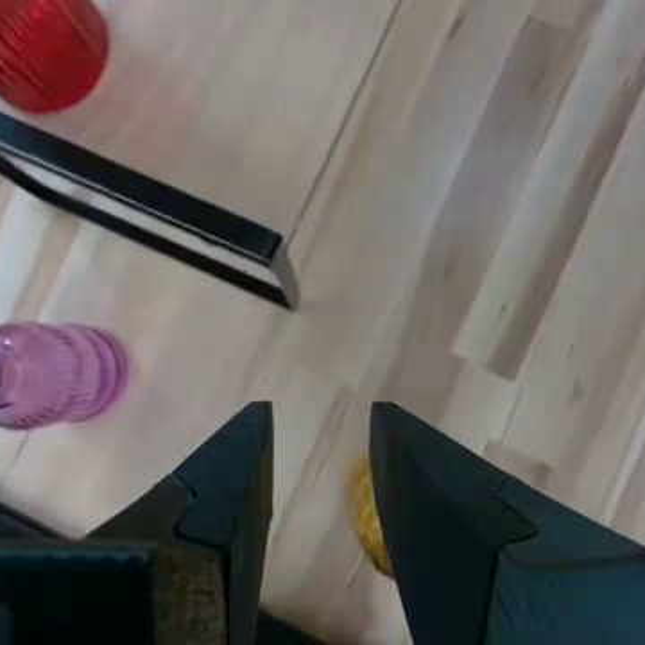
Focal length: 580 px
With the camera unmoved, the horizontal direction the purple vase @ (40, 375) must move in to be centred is right.
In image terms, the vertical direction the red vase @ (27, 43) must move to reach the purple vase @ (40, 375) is down.
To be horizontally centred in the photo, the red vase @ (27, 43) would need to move right.
